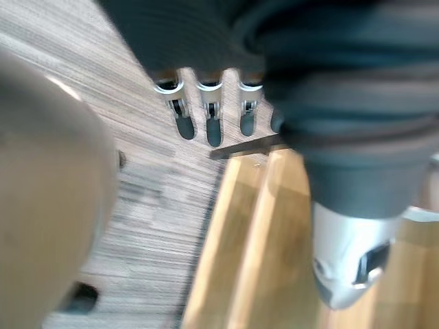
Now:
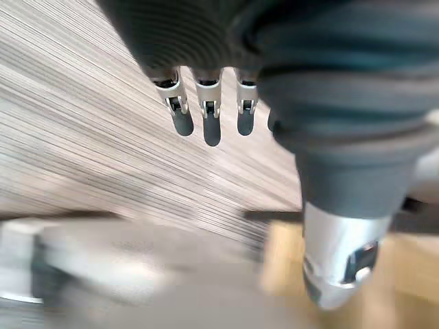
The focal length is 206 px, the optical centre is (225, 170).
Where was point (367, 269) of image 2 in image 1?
on the gripper
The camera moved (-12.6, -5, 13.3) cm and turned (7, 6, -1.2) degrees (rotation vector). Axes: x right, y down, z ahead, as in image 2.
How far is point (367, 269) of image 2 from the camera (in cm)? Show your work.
Match in image 1: it moves with the camera, so can't triangulate
Depth ~ 6.5 cm
